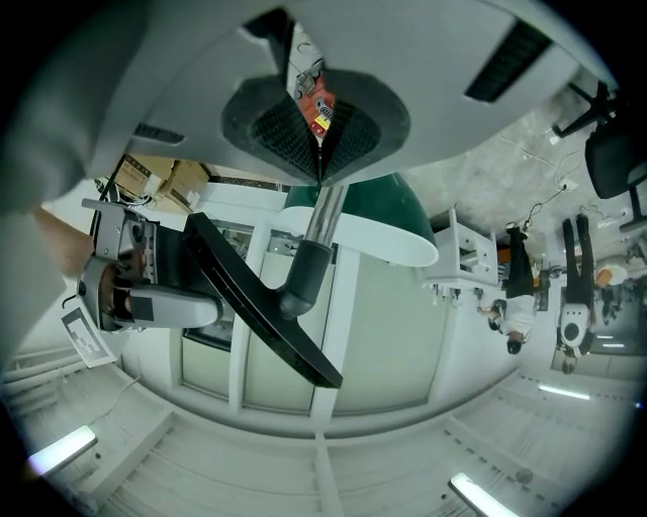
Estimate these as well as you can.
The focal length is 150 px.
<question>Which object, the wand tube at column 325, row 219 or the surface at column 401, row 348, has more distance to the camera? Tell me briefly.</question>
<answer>The surface at column 401, row 348 is the farther one.</answer>
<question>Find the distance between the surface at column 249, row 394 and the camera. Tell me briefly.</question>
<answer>Around 1.3 metres.</answer>
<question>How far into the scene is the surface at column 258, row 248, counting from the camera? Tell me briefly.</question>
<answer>1.4 metres from the camera.</answer>
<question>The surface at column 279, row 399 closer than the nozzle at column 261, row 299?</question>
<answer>No</answer>
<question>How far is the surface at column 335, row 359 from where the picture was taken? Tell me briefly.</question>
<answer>The camera is 1.4 metres from the surface at column 335, row 359.</answer>
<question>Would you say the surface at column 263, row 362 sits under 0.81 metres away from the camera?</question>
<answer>No</answer>
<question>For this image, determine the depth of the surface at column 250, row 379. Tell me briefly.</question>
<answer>1.3 metres from the camera.</answer>
